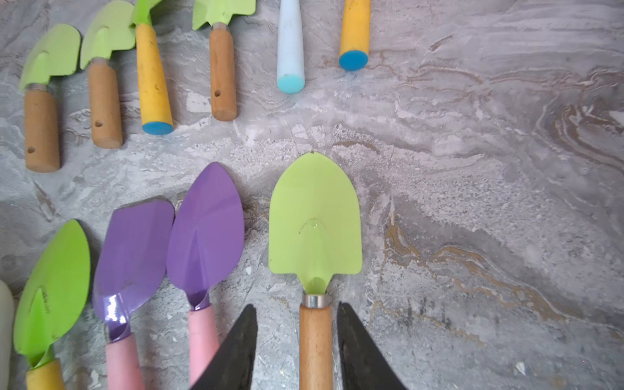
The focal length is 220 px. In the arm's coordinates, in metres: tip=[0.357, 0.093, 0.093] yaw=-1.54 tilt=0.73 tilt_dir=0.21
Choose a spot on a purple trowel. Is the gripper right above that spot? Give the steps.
Purple trowel: pixel (206, 229)
Where the gripper would land: (314, 292)
Error right in the picture ≈ -0.085 m
Error up in the picture ≈ 0.043 m
Picture right, in the arm's axes = (cos(yaw), sin(yaw)) = (cos(-1.54), sin(-1.54)) = (0.031, -1.000)
Picture up, in the arm's axes = (-sin(yaw), cos(yaw)) = (1.000, 0.031)
Move = error right × picture right + error up × picture up = -0.085 × (0.031, -1.000) + 0.043 × (1.000, 0.031) = (0.040, 0.086) m
New position = tip + move = (0.357, 0.093) + (0.040, 0.086) = (0.397, 0.179) m
Distance to move = √(0.040² + 0.086²) = 0.095 m
Lined up (within 0.02 m)? 0.095 ≥ 0.02, so no
